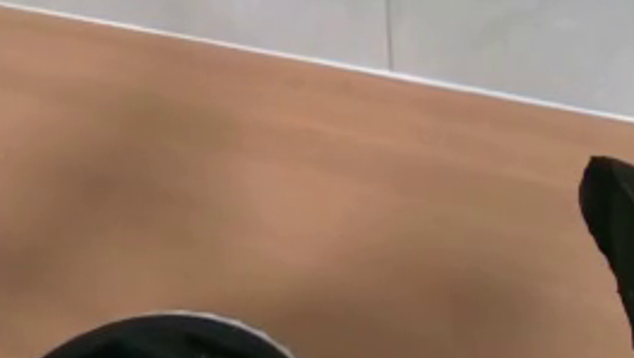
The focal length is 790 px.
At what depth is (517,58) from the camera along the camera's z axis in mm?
660

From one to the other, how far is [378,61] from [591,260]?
262 millimetres

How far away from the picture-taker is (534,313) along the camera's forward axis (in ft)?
1.806

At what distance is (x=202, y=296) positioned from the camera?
23.05 inches

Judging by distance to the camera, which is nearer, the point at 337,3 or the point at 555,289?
the point at 555,289

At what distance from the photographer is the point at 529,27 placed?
2.089ft

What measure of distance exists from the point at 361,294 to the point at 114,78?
1.315 ft

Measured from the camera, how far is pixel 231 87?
0.786 meters

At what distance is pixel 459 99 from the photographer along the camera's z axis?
721 millimetres

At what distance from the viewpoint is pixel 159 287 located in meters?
0.600

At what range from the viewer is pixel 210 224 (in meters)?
0.645

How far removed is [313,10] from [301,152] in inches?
5.25

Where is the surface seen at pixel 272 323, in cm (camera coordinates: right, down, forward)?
(-3.3, 10.3, 56.4)

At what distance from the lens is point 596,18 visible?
0.606 m

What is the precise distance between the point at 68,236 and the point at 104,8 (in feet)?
1.053

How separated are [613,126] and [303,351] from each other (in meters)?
0.317

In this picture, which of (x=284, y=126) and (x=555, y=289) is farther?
(x=284, y=126)

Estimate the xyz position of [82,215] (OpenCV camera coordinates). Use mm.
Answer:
(-205, 31, 672)

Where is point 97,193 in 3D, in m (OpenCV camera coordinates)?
(-0.197, 0.013, 0.692)

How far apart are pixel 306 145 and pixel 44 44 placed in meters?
0.381
